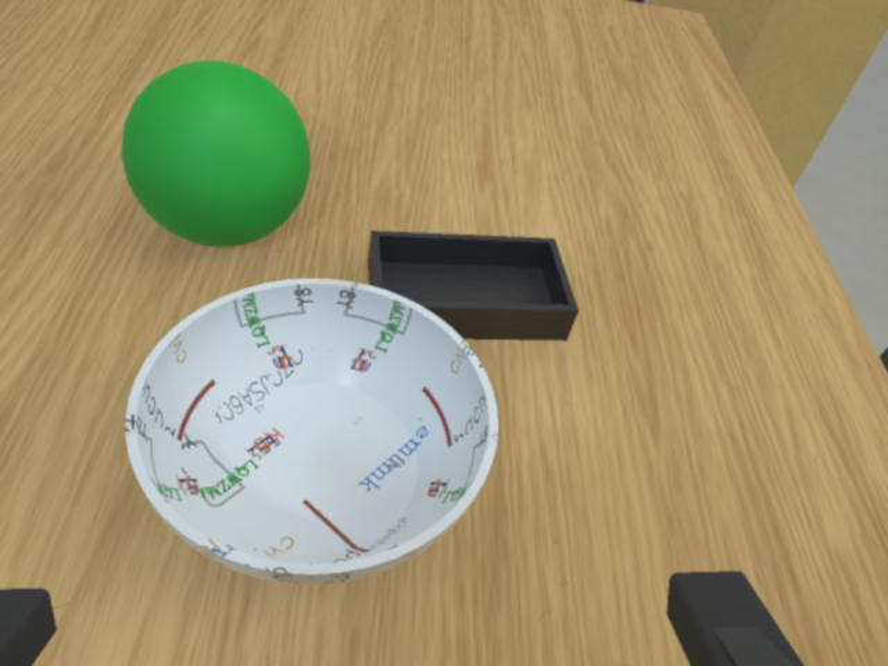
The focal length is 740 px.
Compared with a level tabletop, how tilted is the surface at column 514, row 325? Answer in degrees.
90°
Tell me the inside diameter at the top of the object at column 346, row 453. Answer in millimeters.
96 millimeters
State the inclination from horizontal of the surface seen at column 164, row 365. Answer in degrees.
79°
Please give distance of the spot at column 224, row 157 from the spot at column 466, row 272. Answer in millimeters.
103 millimeters
